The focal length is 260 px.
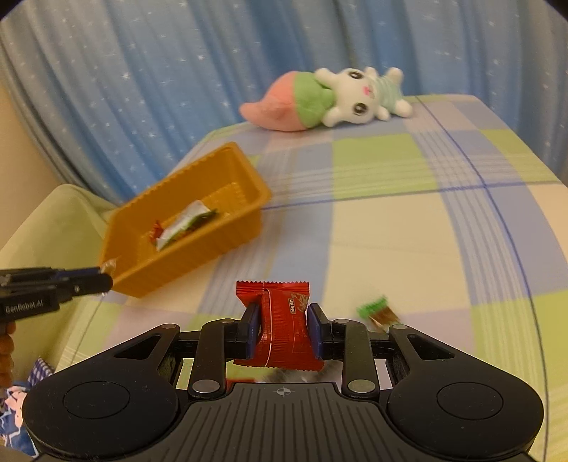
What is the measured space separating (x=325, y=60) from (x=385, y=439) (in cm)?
73.5

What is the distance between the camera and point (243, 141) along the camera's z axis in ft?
2.01

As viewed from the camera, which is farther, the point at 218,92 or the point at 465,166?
the point at 218,92

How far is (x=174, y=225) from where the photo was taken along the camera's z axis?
39.2cm

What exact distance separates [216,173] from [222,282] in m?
0.22

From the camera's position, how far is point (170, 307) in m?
0.32

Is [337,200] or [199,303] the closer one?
[199,303]

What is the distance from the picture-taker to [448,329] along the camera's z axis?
0.632ft

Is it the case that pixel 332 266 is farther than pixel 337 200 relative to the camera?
No

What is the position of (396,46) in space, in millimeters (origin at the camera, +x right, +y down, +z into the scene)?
(311, -550, 530)

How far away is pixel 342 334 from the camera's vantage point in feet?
0.31

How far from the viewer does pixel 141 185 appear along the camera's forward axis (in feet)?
3.64

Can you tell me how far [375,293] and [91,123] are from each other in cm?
124.8

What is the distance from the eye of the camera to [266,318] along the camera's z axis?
0.425 feet

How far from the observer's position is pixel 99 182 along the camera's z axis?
1.08 metres

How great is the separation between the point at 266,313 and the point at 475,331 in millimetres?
188

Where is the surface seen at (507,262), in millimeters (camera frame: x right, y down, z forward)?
(236, 17, 205)

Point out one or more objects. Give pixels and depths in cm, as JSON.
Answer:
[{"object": "green packet", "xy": [378, 313], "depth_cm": 21.6}, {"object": "red packet", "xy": [280, 341], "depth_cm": 12.3}]
